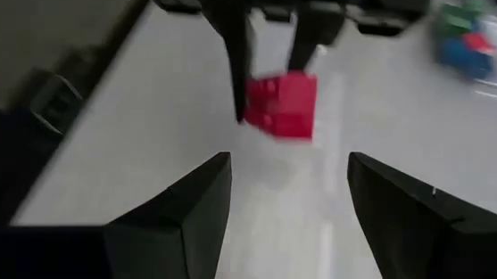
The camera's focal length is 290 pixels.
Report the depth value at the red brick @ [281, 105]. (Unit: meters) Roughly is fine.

0.15 m

